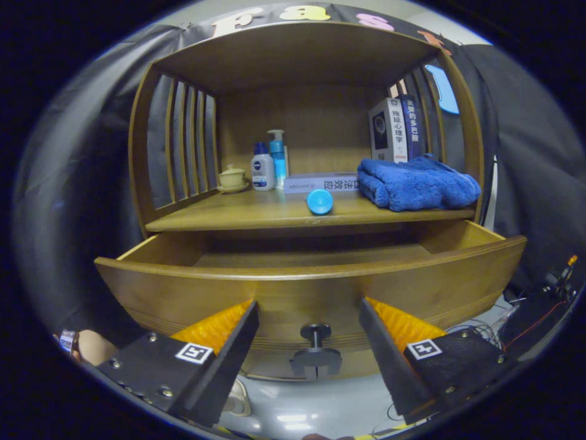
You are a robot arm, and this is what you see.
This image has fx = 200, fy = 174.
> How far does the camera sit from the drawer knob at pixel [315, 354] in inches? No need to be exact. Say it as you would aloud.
four inches
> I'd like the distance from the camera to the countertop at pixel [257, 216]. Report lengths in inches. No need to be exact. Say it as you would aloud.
eleven inches
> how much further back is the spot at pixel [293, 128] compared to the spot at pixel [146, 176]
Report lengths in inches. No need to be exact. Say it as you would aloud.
ten inches
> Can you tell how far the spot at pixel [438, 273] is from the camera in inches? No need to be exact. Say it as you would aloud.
five inches
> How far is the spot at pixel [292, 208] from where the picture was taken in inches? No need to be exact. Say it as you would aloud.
twelve inches
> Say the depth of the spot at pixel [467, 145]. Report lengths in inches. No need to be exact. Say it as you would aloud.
eight inches
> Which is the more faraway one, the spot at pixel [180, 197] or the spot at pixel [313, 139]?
the spot at pixel [313, 139]
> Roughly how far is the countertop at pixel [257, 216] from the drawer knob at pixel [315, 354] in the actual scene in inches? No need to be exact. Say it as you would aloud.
eight inches
